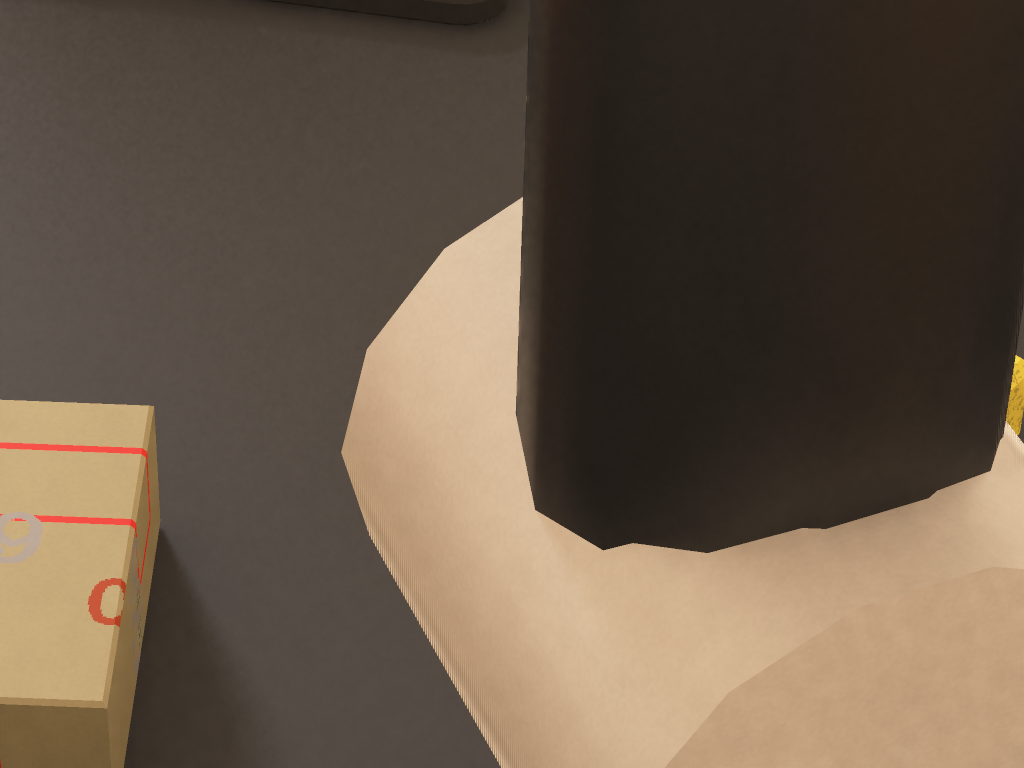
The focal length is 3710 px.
depth order the surface at 630,16 vs the surface at 114,579 - farther: the surface at 114,579
depth to the surface at 168,345: 698 mm
sensor-to-surface at 762,750 distance: 424 mm
the surface at 508,623 depth (from camera): 446 mm
